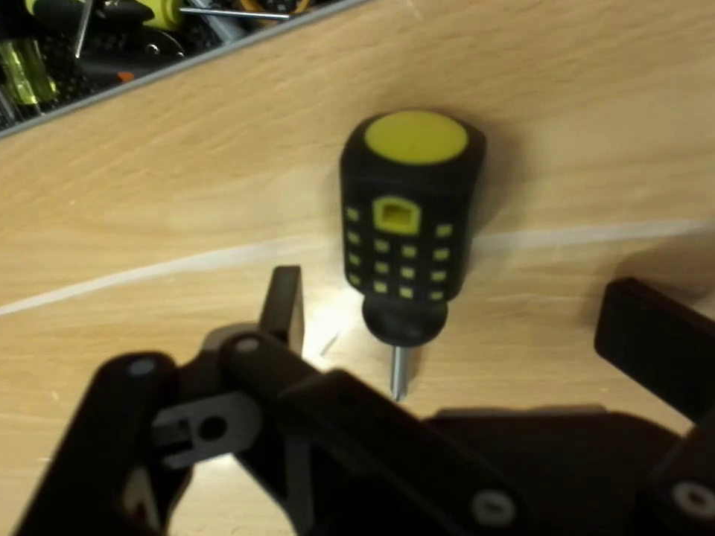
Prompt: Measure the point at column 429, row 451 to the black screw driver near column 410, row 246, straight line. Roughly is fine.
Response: Around 0.08 meters, point to point.

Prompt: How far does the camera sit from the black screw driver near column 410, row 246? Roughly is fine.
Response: It's 0.15 meters away.

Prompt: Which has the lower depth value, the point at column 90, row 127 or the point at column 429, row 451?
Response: The closer one is the point at column 429, row 451.

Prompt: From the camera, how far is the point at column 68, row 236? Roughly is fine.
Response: That's 0.22 meters.

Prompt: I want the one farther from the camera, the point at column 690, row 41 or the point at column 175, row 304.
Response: The point at column 175, row 304, it's more distant.

